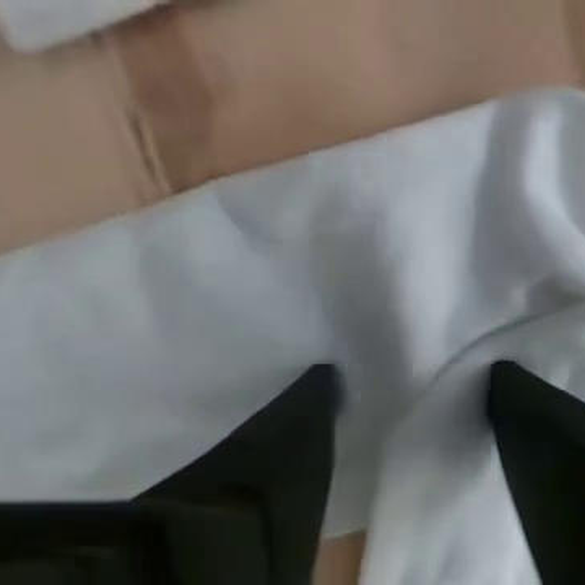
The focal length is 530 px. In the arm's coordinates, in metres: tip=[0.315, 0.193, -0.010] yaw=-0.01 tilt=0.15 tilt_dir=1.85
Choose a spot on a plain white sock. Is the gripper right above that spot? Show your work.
Plain white sock: pixel (327, 259)
Spot straight below the gripper: (418, 384)
Offset right in the picture ≈ -0.017 m
Offset up in the picture ≈ 0.028 m
Picture right, in the arm's axes = (cos(yaw), sin(yaw)) = (cos(-0.01), sin(-0.01)) = (1.000, -0.010)
Picture up, in the arm's axes = (-sin(yaw), cos(yaw)) = (0.010, 1.000)
Move = offset right * picture right + offset up * picture up = -0.017 * (1.000, -0.010) + 0.028 * (0.010, 1.000) = (-0.017, 0.028) m
Target = tip + move = (0.315, 0.193) + (-0.017, 0.028) = (0.298, 0.221) m
Distance to move = sqrt((-0.017)^2 + 0.028^2) = 0.033 m
Lined up (within 0.02 m)? 0.033 >= 0.02, so no
